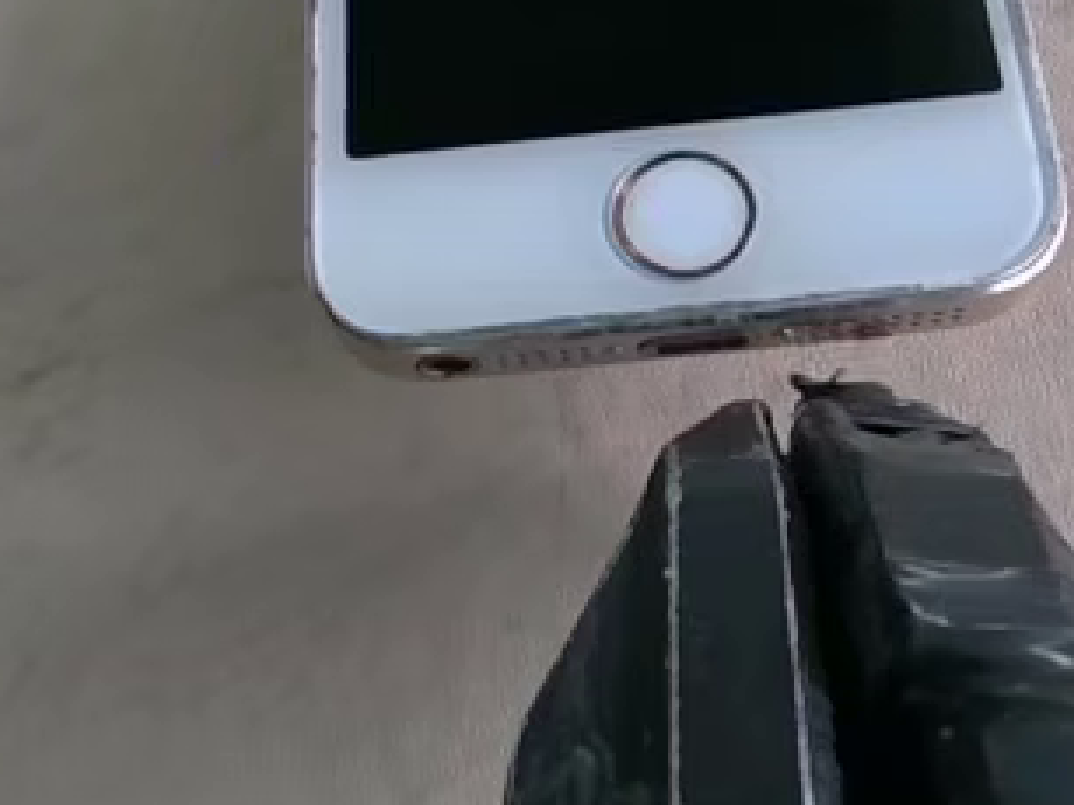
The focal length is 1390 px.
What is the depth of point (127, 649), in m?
0.118
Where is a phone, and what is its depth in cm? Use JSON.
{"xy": [673, 50], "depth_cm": 11.0}
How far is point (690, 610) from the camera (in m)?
0.067
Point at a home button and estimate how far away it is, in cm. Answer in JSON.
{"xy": [680, 211], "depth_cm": 10.6}
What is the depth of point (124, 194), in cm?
13.0
